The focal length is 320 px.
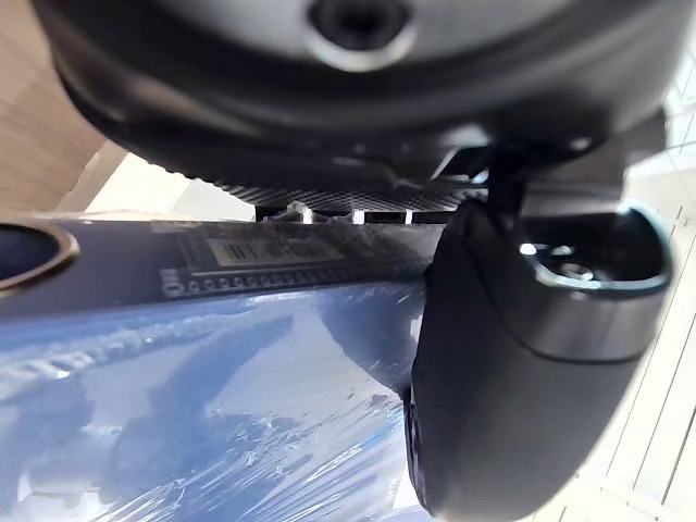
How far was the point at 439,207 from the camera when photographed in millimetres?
78

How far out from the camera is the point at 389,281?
7.4 cm

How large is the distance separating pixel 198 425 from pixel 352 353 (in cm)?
3.7

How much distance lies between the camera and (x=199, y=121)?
1.86 inches

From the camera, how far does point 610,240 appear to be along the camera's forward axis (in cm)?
5.1

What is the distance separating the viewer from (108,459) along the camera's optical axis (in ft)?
0.21

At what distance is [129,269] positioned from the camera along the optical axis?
0.06 metres

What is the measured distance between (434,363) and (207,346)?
4.6 centimetres

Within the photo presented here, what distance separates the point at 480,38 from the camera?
3.9 cm

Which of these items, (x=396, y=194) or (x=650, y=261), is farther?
(x=396, y=194)

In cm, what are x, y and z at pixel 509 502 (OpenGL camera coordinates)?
(3.1, -4.7, -6.8)

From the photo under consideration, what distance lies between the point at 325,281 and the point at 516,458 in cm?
5.0

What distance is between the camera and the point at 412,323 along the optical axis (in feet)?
0.27

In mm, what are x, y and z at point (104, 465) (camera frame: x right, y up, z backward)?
(-52, -38, -65)

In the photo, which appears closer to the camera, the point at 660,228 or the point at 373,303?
the point at 660,228

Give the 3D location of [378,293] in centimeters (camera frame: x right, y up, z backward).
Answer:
(0.4, -0.4, -7.2)

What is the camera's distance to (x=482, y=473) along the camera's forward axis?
0.07m

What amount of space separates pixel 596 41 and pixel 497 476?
73mm

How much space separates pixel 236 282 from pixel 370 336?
0.03 m

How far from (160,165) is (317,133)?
0.03m
